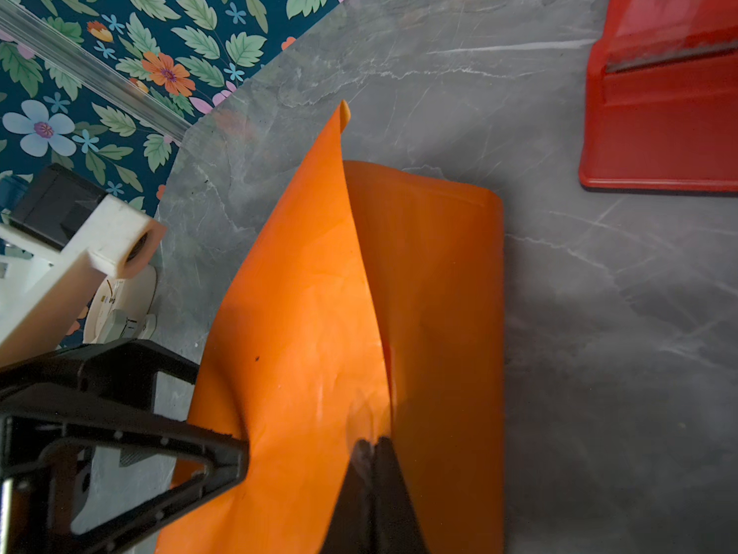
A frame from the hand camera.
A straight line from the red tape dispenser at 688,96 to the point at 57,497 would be 24.1 cm long.
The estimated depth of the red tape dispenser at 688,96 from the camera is 10.3 cm.
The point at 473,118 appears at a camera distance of 21.9 cm.
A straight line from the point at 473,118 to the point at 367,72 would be 14.8 cm long.
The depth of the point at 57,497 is 11.6 cm.
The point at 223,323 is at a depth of 17.5 cm.
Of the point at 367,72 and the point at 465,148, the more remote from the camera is the point at 367,72.
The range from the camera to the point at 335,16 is 40.4 cm.
